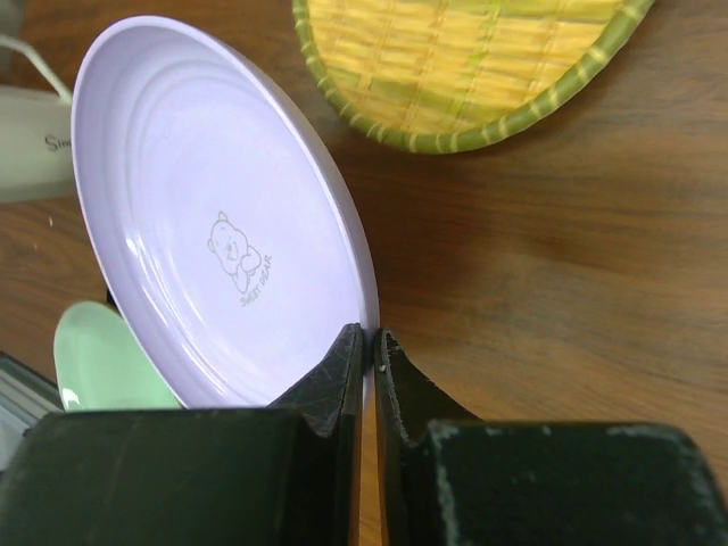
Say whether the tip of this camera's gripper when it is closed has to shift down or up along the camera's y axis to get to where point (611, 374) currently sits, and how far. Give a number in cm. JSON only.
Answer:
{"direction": "down", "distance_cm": 3.0}

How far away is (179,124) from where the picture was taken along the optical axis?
0.632 ft

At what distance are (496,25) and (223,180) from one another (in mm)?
134

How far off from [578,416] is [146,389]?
0.333 metres

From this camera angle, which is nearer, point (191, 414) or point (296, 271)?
point (191, 414)

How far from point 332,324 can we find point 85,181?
0.519ft

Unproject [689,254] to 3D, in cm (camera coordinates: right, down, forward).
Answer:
(14.1, -1.2, 19.7)

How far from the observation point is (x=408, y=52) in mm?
214

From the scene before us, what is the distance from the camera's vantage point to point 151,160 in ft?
0.712

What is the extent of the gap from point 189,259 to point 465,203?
150mm

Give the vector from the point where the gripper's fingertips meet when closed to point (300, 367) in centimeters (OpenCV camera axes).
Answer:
(-3.1, 2.1, 5.1)

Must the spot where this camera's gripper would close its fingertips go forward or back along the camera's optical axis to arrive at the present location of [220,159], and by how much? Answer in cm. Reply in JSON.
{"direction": "forward", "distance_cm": 3.7}

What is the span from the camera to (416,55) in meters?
0.211

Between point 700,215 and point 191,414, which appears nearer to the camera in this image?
point 191,414

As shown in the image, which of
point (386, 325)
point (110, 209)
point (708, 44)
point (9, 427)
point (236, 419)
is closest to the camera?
point (236, 419)

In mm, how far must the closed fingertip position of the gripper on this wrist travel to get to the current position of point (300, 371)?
65

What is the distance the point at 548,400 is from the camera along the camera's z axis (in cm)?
24.6

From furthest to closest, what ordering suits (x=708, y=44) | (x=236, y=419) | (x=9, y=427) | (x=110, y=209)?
1. (x=9, y=427)
2. (x=110, y=209)
3. (x=708, y=44)
4. (x=236, y=419)

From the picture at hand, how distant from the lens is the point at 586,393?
235 mm

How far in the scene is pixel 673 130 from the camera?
189 mm

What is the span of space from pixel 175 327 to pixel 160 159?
0.093 meters

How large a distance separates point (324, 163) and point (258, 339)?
116 mm

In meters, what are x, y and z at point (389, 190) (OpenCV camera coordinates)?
(0.010, -0.053, 0.263)

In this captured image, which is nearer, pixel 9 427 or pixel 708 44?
pixel 708 44

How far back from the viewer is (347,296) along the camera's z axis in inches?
6.46

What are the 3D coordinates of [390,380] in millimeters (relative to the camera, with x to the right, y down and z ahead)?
(4, 21, 95)

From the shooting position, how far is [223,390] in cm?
24.1
